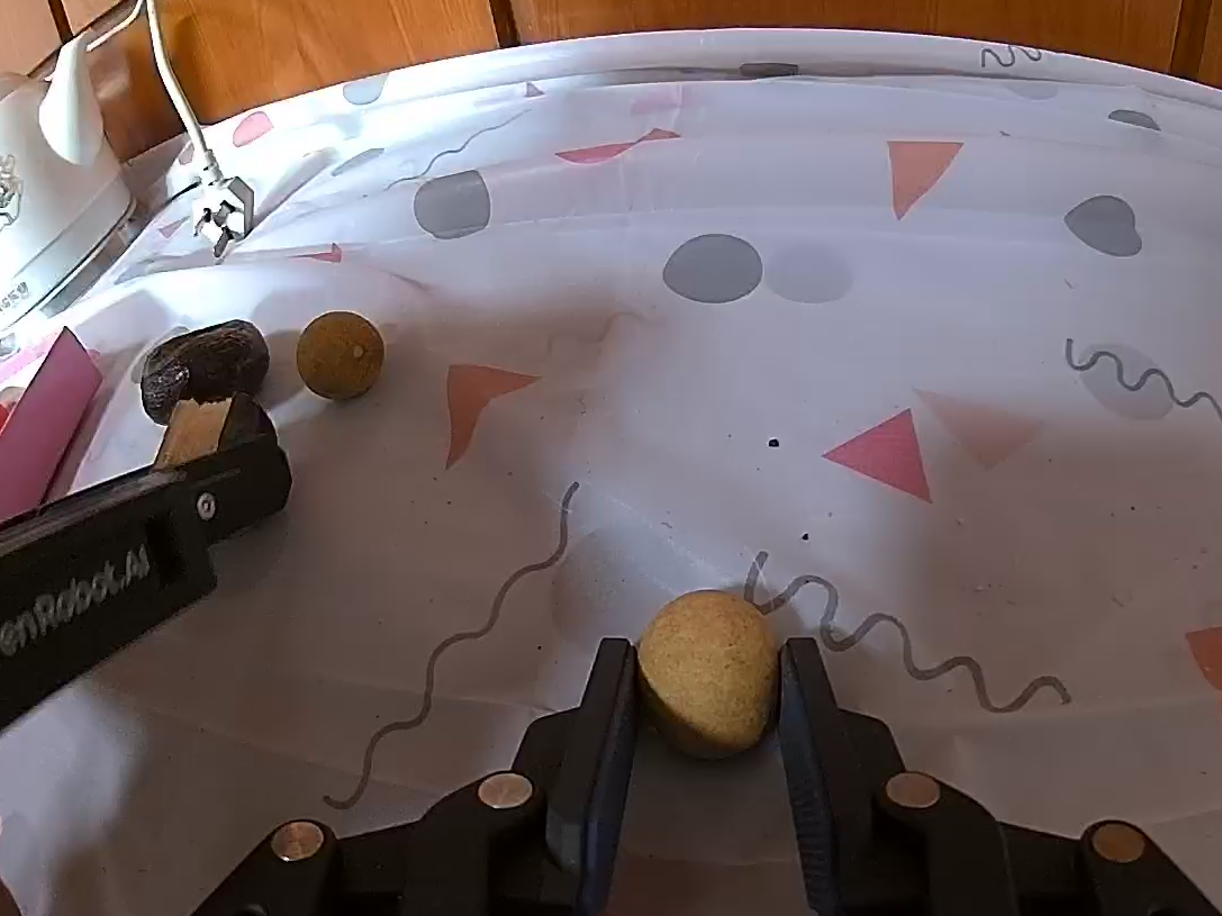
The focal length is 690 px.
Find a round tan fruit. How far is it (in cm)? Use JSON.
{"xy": [707, 672], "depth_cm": 10.8}
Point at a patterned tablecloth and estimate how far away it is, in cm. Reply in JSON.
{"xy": [947, 318], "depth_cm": 18.5}
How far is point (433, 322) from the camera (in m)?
0.198
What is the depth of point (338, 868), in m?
0.063
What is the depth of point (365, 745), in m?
0.116
